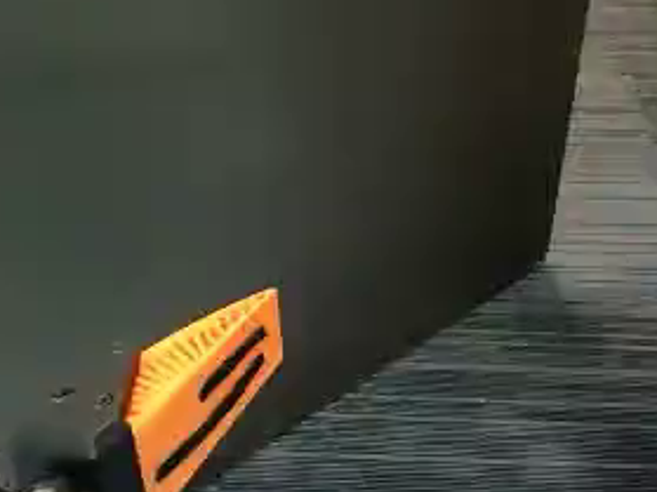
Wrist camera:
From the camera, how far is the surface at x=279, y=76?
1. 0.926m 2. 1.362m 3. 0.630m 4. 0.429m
3. 0.630m
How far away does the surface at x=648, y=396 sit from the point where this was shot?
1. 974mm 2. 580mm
1. 974mm
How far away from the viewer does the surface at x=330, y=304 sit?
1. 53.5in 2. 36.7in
2. 36.7in
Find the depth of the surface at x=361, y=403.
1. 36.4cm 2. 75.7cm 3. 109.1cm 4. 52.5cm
3. 109.1cm
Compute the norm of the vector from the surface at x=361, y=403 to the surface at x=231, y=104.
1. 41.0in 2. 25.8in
2. 25.8in
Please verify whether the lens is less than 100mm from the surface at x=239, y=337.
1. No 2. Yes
1. No
